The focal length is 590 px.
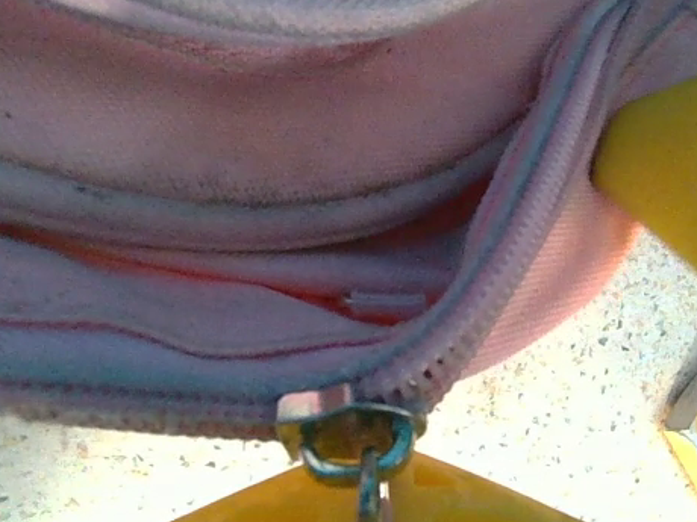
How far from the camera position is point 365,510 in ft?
0.224

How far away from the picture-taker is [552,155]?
0.319 feet

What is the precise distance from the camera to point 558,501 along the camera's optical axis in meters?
0.212

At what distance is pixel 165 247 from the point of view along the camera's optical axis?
12.4cm

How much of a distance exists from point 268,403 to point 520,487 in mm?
151

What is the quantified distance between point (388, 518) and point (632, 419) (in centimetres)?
19.1

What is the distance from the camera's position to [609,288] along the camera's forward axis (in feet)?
0.707

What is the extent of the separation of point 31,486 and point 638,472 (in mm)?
211

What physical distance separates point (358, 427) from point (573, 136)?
60 millimetres

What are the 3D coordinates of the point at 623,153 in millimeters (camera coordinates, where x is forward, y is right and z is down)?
(96, 45, -18)

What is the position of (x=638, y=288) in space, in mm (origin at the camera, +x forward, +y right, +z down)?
(221, 111, 10)

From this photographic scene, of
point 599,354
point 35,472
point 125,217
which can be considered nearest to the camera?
point 125,217

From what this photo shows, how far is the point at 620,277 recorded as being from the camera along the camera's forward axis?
0.217m

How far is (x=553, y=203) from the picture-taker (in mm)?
95

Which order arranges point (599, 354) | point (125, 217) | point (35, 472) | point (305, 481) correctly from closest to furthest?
point (305, 481)
point (125, 217)
point (35, 472)
point (599, 354)

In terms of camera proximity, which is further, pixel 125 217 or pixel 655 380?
pixel 655 380

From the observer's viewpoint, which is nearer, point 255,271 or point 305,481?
point 305,481

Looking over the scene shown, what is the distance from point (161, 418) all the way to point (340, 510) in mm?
35

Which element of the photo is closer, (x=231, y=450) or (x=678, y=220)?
(x=678, y=220)

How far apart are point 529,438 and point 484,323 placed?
13.2 centimetres

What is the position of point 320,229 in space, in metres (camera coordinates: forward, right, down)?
(0.130, -0.006, -0.007)

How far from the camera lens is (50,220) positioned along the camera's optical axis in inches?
4.63

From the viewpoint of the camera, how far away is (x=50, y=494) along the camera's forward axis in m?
0.149
